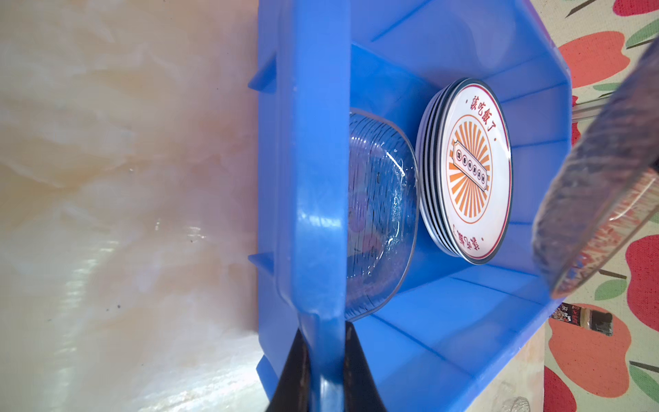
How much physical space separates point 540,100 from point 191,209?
1.228ft

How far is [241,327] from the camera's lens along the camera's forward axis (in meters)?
0.149

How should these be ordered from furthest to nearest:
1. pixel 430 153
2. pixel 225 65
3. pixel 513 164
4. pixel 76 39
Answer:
pixel 513 164 → pixel 430 153 → pixel 225 65 → pixel 76 39

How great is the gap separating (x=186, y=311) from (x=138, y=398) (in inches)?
1.69

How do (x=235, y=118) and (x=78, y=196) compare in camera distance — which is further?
(x=235, y=118)

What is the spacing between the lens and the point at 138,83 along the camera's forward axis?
0.387 ft

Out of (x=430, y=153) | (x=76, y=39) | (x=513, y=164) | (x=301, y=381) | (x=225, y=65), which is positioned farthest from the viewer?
(x=513, y=164)

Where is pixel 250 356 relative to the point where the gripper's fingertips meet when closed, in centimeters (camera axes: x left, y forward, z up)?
(4.8, 5.8, -4.5)

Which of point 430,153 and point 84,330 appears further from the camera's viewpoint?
point 430,153

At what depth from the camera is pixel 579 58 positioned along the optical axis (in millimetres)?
436

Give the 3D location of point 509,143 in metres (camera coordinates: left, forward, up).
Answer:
(-0.234, 0.291, 0.069)

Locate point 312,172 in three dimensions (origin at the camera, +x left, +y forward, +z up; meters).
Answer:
(0.003, 0.065, 0.008)

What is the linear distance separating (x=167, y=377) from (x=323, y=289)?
0.407 feet

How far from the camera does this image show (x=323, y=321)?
0.067m

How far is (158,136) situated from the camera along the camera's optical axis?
0.123 m

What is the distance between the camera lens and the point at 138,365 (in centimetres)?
11.9

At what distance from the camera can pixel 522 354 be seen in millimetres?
469

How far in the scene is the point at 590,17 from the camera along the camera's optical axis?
1.173 ft

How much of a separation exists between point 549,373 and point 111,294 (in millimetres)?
921

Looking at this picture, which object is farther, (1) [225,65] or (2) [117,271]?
(1) [225,65]

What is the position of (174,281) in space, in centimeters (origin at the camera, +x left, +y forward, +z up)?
(8.3, 12.8, -4.2)

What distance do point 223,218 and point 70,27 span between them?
4.17 inches

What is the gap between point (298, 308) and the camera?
65 mm

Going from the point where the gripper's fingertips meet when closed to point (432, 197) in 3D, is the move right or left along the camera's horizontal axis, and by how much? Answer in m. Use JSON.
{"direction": "right", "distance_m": 0.098}

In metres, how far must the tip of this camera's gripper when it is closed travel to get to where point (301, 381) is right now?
0.030

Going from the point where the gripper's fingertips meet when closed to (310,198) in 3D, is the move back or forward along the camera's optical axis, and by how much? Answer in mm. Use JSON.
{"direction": "back", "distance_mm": 30}

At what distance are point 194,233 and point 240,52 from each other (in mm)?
109
